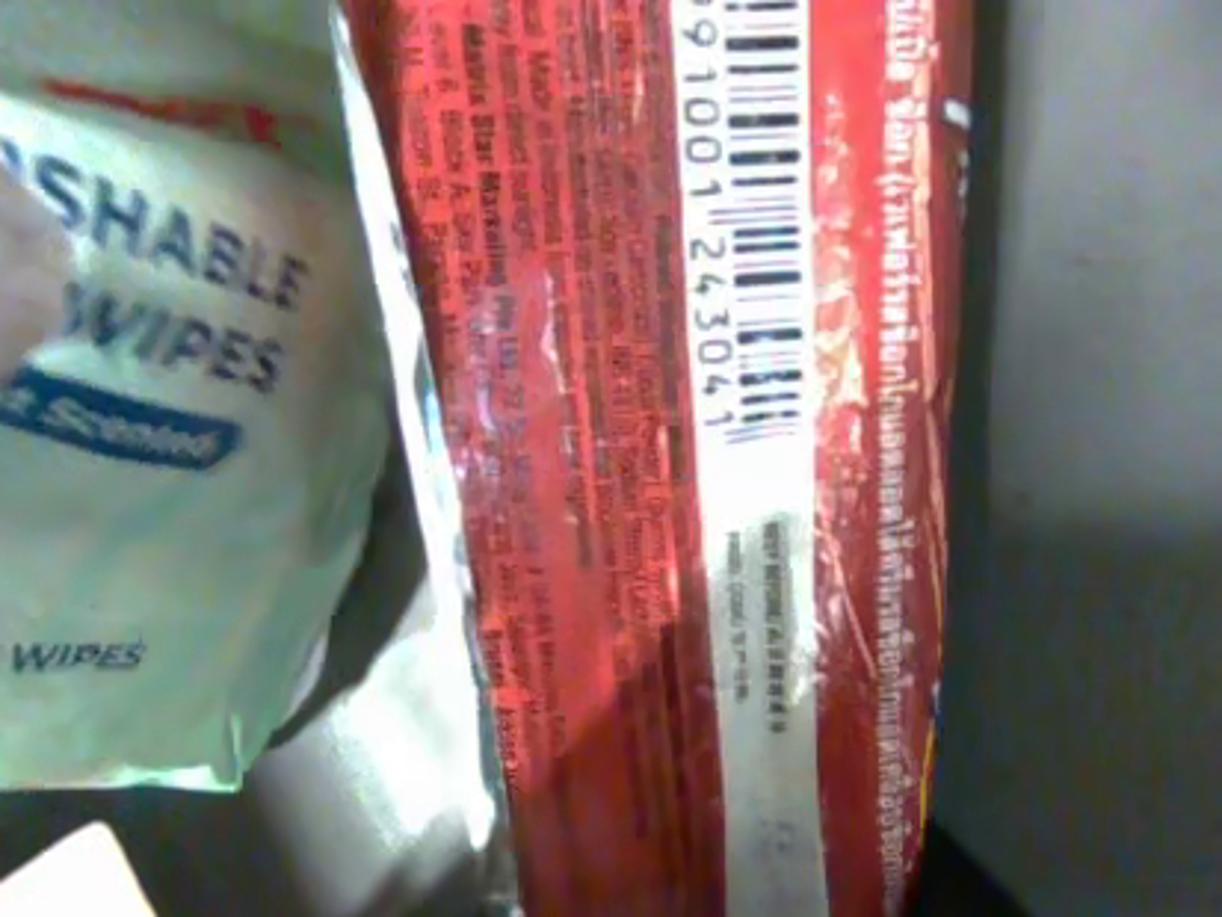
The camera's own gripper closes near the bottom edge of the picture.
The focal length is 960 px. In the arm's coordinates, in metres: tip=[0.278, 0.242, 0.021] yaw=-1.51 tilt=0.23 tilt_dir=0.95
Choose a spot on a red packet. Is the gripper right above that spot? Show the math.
Red packet: at (708, 596)
Spot straight below the gripper: (705, 873)
Error right in the image ≈ 0.003 m
Error up in the image ≈ 0.037 m
Image right, in the arm's axes = (cos(yaw), sin(yaw)) = (cos(-1.51), sin(-1.51)) = (0.061, -0.998)
Image up, in the arm's axes = (-sin(yaw), cos(yaw)) = (0.998, 0.061)
Move = error right × image right + error up × image up = 0.003 × (0.061, -0.998) + 0.037 × (0.998, 0.061) = (0.037, -0.001) m
New position = tip + move = (0.278, 0.242) + (0.037, -0.001) = (0.315, 0.241) m
Distance to move = √(0.037² + (-0.001)²) = 0.037 m
Lined up (within 0.02 m)? 0.037 ≥ 0.02, so no
